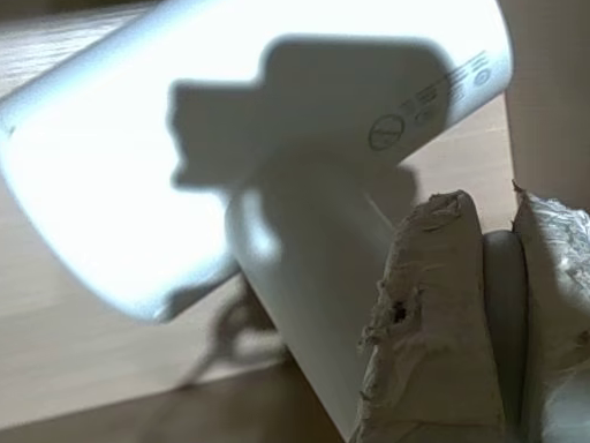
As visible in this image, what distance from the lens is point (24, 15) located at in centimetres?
34.5

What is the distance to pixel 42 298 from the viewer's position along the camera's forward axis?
14.74 inches

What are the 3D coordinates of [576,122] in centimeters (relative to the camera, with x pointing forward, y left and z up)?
(28.8, -11.5, 4.1)

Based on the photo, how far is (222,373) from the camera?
1.288ft

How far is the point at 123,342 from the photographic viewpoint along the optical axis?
0.38m

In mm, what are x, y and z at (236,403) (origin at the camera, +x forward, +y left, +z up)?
(363, 27, -88)

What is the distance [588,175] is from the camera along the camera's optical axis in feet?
0.95

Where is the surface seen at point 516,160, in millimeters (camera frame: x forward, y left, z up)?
(368, -114, 32)

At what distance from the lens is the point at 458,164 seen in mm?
375

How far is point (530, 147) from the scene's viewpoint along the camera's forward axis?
34.2 centimetres

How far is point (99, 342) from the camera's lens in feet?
1.25

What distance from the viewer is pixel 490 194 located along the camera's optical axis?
380mm
